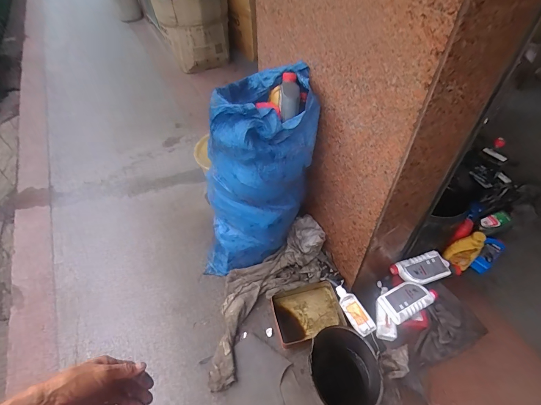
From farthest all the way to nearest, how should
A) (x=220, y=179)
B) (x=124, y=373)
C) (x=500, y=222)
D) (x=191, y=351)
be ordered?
1. (x=500, y=222)
2. (x=191, y=351)
3. (x=220, y=179)
4. (x=124, y=373)

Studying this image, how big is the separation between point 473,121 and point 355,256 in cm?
58.9

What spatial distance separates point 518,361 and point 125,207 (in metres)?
1.99

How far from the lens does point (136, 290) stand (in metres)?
1.46

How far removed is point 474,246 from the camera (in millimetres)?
1311

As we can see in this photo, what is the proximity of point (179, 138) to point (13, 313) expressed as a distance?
4.416 feet

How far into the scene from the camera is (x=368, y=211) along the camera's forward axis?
100.1cm

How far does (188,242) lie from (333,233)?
29.09 inches

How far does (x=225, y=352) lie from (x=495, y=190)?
4.706 ft

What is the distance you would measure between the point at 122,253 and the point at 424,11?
157.9 centimetres

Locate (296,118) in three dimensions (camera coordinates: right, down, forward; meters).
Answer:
(0.080, -0.264, 0.973)

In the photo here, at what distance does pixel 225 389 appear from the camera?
3.817 ft

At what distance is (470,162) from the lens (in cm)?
154.2

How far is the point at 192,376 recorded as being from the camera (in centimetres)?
118.8

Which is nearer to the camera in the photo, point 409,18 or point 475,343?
point 409,18

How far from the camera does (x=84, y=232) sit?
1.73 m

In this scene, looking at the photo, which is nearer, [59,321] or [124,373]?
[124,373]

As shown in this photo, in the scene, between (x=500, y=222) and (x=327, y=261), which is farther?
(x=500, y=222)

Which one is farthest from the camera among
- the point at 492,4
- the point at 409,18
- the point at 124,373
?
the point at 409,18

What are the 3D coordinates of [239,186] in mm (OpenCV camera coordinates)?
(-107, -55, 1071)

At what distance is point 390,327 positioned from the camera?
1200 mm

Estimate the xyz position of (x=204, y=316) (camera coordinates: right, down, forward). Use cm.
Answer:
(-29.2, 50.3, 136.9)

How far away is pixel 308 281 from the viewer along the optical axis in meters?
1.35
